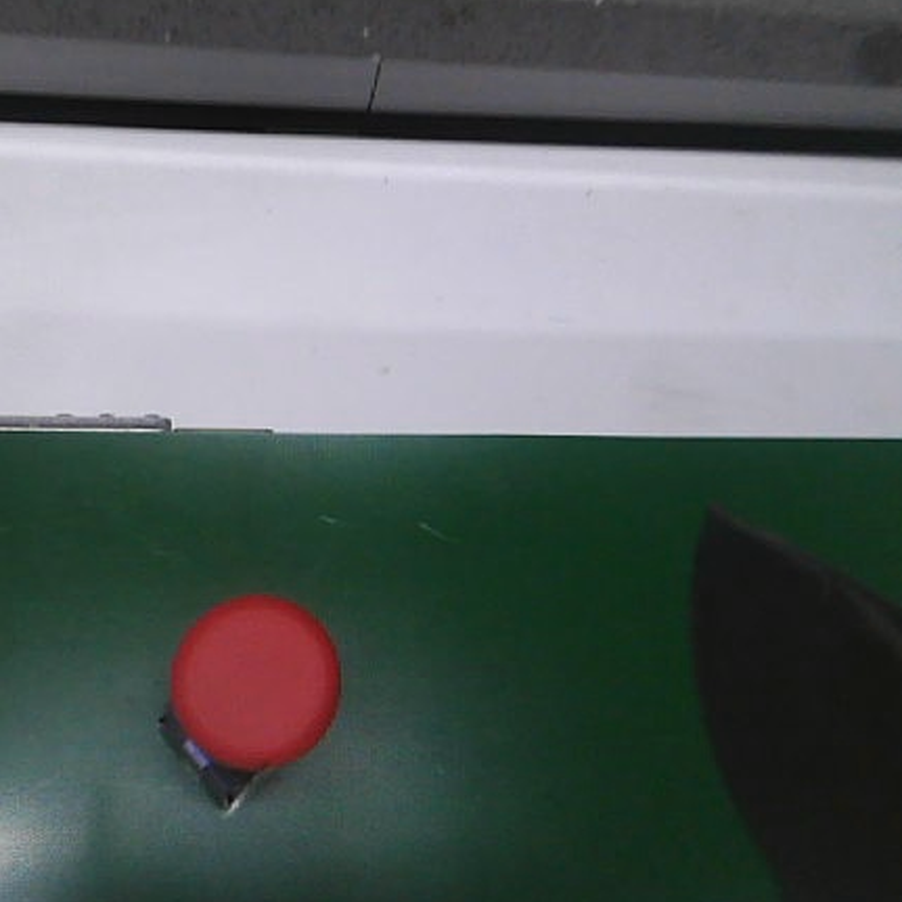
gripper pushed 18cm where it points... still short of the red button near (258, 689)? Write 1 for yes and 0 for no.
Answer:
0
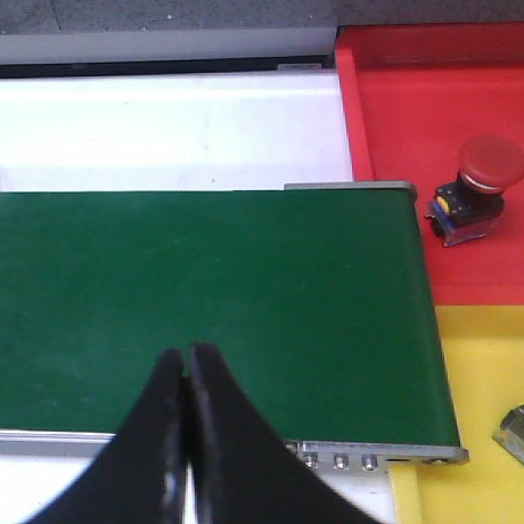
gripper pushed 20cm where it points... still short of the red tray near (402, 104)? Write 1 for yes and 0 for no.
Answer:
1
